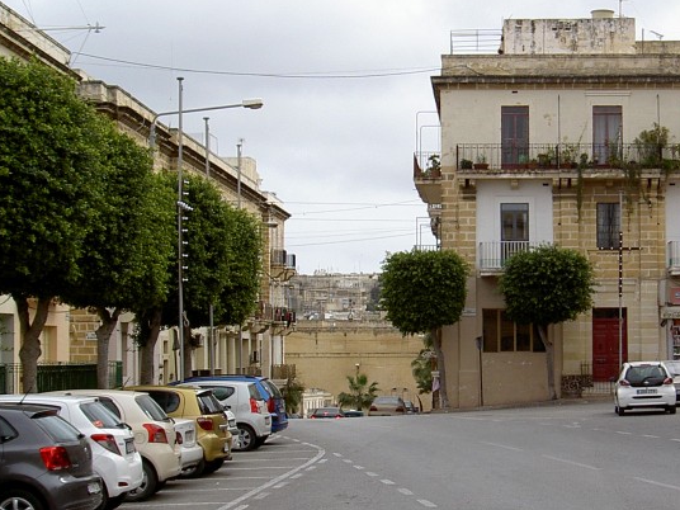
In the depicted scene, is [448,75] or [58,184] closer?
[58,184]

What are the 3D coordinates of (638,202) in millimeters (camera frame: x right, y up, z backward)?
(12612, 2251, -56523)

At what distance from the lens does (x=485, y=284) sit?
56.8 meters

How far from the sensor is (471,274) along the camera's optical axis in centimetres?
5647

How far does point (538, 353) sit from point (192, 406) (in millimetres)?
33862

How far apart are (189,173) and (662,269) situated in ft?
66.5

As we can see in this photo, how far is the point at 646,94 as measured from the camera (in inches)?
2231

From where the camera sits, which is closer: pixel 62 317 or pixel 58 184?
pixel 58 184

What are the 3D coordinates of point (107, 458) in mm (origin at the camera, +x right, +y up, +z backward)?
(-2987, -2637, -17774)

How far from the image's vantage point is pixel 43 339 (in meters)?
48.9

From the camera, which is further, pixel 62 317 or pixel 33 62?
pixel 62 317

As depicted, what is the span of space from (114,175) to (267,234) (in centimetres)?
4619

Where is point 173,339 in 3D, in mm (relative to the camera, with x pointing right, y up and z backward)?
(-7380, -3792, -61432)

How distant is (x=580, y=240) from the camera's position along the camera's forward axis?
56.6m

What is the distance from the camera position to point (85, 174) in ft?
96.3

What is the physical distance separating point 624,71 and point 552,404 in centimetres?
1441

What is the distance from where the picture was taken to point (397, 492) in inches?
784

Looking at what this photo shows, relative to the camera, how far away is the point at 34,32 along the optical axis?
4547 centimetres

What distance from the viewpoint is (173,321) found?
50.0 m

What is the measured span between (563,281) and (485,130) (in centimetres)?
823

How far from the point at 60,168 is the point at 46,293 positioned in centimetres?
411
